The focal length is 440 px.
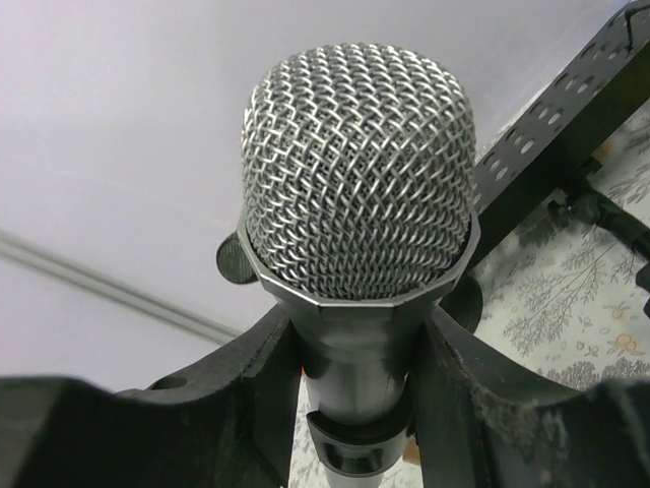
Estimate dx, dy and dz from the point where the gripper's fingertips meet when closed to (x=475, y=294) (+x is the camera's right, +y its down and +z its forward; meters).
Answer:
(0.164, 0.038, 0.345)

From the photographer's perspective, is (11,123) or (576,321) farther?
(11,123)

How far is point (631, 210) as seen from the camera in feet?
1.257

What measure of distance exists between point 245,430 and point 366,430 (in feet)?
0.234

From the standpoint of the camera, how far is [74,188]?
69.1 cm

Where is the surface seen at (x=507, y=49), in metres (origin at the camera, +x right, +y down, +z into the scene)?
(0.241, -0.257, 0.562)

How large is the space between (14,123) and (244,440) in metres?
0.722

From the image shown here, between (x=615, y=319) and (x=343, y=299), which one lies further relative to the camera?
(x=615, y=319)

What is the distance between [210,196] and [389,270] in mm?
654

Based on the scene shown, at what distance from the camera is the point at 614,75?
1.054ft

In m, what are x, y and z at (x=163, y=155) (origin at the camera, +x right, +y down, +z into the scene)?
(-0.233, -0.129, 0.656)

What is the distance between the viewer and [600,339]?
0.351 m

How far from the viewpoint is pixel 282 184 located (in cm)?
7.4

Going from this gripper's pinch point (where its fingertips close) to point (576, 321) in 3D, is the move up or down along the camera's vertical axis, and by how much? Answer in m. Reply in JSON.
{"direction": "down", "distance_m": 0.050}

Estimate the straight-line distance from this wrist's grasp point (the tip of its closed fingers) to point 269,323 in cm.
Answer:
4.3

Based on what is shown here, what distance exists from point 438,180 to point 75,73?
649 millimetres

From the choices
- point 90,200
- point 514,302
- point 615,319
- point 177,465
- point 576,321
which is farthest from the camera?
point 90,200

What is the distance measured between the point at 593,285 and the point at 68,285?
2.563 ft

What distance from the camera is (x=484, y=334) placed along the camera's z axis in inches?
18.23

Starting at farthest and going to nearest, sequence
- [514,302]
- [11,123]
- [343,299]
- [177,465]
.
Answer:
[11,123] > [514,302] > [343,299] > [177,465]

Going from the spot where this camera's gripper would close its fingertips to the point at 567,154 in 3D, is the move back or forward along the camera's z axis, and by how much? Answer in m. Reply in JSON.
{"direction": "forward", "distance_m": 0.204}

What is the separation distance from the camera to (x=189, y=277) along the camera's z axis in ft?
2.641

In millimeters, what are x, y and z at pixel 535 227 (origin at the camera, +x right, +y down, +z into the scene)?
(236, -19, 474)

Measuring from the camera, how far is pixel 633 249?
1.079 feet

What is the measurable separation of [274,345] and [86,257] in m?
0.781

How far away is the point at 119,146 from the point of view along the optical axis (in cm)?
64.8
